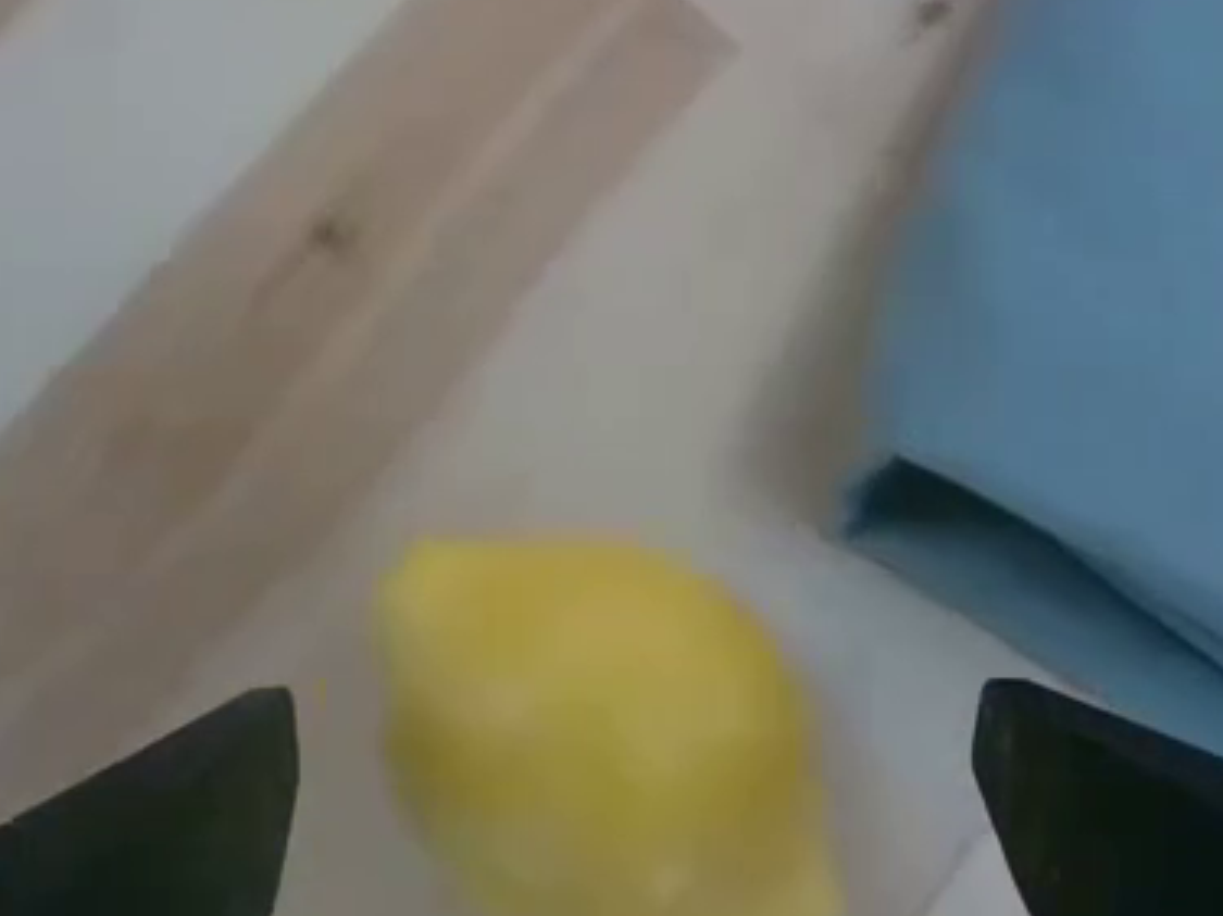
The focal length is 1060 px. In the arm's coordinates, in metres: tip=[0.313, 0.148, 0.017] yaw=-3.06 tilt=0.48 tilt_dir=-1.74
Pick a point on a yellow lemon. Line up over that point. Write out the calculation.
Yellow lemon: at (611, 748)
Where the gripper would land: (618, 713)
Offset right in the image ≈ 0.000 m
Offset up in the image ≈ -0.004 m
Image right, in the arm's axes = (cos(yaw), sin(yaw)) = (cos(-3.06), sin(-3.06)) = (-0.997, -0.082)
Image up, in the arm's axes = (-sin(yaw), cos(yaw)) = (0.082, -0.997)
Move = offset right × image right + offset up × image up = 0.000 × (-0.997, -0.082) + (-0.004) × (0.082, -0.997) = (0.000, 0.004) m
Goal = tip + move = (0.313, 0.148) + (0.000, 0.004) = (0.313, 0.152) m
Length of the move = √(0.000² + 0.004²) = 0.004 m
Lined up to begin with (within 0.02 m)? 0.004 < 0.02, so yes
